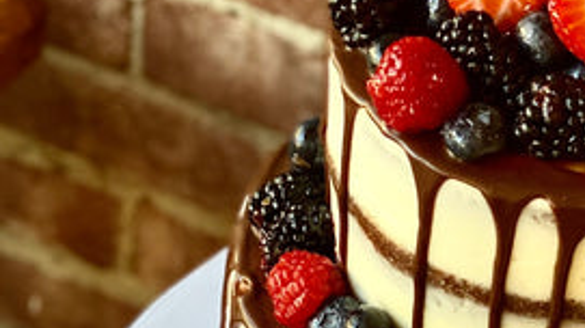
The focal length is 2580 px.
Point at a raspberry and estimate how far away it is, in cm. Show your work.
Location: (417, 85)
Edge pixels: (381, 117), (452, 57)
Size in the image = sqrt((452 - 381)**2 + (117 - 57)**2) = 93 px
Physical size ~ 2.4 cm
Distance from the camera = focal length * physical size / size in the image = 2580 * 2.4 / 93 = 66.6 cm
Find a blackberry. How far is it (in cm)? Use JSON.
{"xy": [579, 121], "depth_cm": 65.3}
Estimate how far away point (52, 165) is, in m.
1.053
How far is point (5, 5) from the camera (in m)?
0.957
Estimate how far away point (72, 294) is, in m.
1.099
